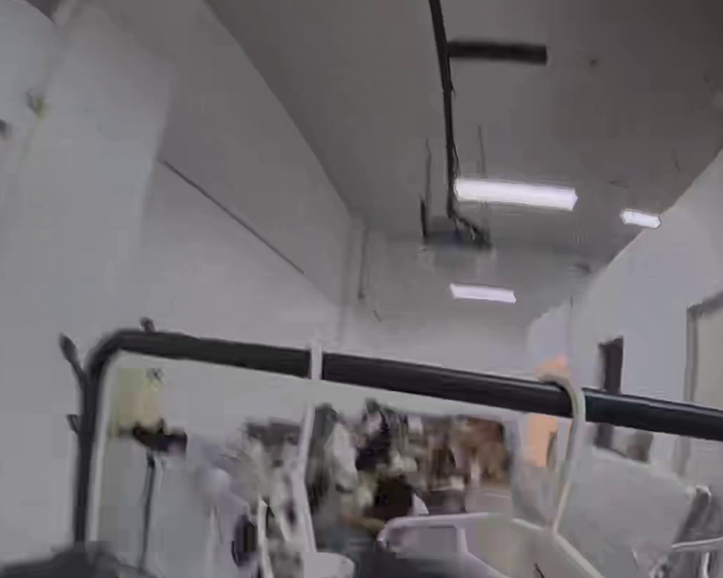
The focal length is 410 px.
The picture puts the spot at 292,228 at a depth of 5.98 metres.
The actual distance between the spot at 55,236 and the spot at 342,108 is close to 4.89 metres.
The picture puts the spot at 499,281 at a depth of 7.57 metres.
Depth-wise, of the spot at 55,236 and the spot at 366,315, the nearer is the spot at 55,236.
